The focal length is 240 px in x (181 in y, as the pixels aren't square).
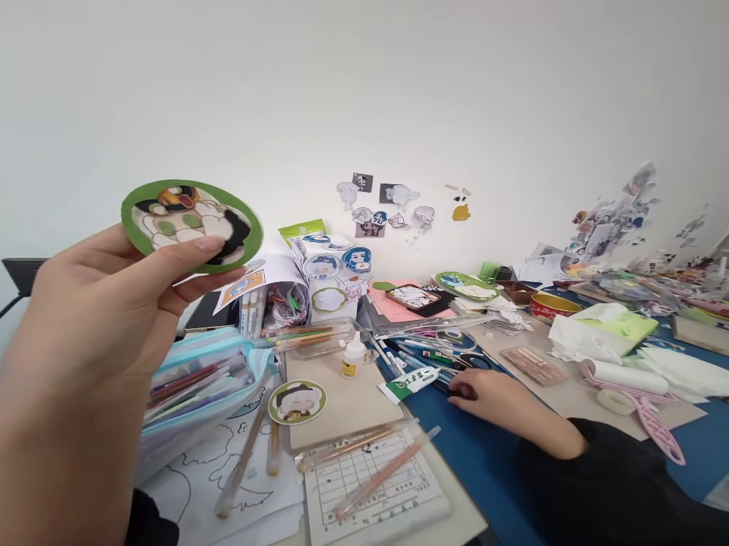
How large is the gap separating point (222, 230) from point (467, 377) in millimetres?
357

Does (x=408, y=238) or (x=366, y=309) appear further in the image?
(x=408, y=238)

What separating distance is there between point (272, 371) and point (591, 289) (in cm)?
90.2

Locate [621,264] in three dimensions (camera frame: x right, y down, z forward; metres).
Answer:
(1.462, -0.068, 1.264)

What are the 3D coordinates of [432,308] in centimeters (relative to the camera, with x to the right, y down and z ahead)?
(14.6, 9.9, 50.2)

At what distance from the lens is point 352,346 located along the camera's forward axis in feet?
1.11

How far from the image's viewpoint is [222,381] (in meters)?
0.31

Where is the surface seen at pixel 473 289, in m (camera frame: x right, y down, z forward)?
(0.291, 0.057, 0.621)

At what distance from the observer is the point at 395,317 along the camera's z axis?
45.9 cm

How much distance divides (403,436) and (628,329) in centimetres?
52.4

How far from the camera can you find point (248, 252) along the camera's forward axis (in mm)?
151

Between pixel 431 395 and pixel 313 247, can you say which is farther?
pixel 313 247

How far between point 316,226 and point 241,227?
426mm

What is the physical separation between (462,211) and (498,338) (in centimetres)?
45.8

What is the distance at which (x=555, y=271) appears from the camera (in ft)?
3.18

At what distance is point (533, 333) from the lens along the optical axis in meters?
0.54

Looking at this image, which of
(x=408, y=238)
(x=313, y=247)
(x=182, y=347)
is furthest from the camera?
(x=408, y=238)

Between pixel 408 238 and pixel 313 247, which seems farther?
pixel 408 238

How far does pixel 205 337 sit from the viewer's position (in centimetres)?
33.2

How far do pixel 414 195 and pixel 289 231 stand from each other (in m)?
0.34

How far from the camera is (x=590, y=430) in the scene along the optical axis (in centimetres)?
24.3

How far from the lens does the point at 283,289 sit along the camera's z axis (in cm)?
52.3

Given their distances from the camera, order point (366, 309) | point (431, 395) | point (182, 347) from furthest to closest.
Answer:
point (366, 309) > point (431, 395) > point (182, 347)
